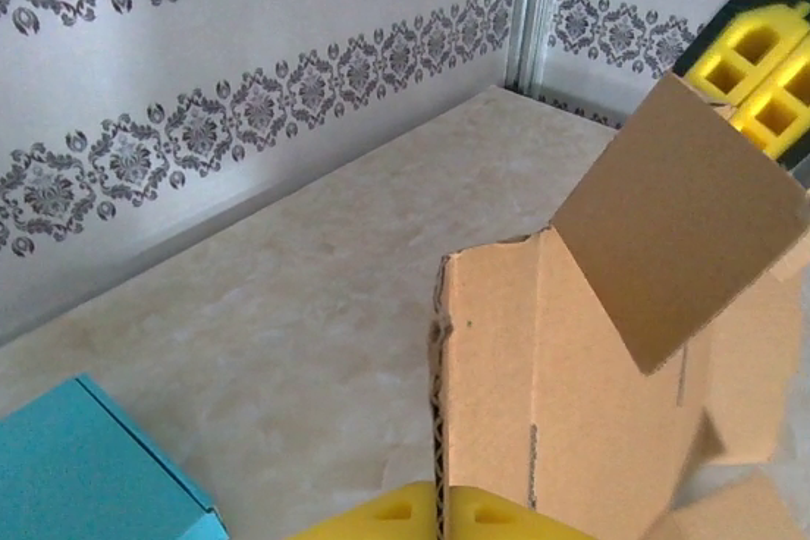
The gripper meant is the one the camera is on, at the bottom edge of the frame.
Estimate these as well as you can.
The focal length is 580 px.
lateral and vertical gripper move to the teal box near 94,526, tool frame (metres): left 0.164, down 0.139
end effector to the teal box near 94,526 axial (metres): 0.126
